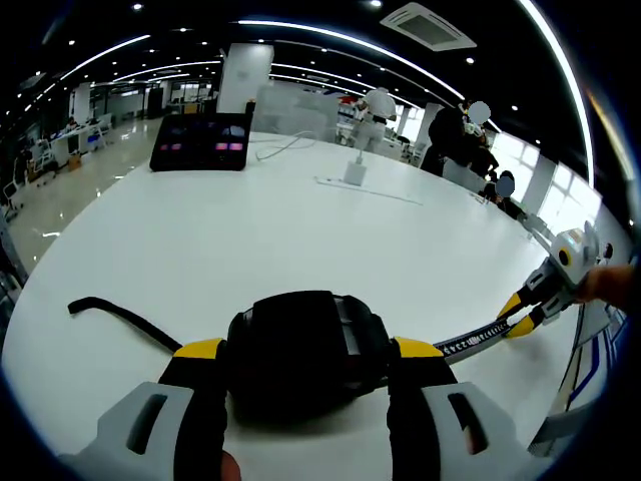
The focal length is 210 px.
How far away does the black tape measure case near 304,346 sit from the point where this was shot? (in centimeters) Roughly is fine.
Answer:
The black tape measure case near 304,346 sits about 7 centimeters away.
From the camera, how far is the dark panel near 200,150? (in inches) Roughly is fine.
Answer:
I'd estimate 15 inches.
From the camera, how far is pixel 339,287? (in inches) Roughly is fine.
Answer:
I'd estimate 8 inches.
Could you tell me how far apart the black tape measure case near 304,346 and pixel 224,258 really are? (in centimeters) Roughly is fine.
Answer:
About 17 centimeters.
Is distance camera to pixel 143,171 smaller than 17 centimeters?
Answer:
no
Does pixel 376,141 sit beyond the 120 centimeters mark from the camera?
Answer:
yes
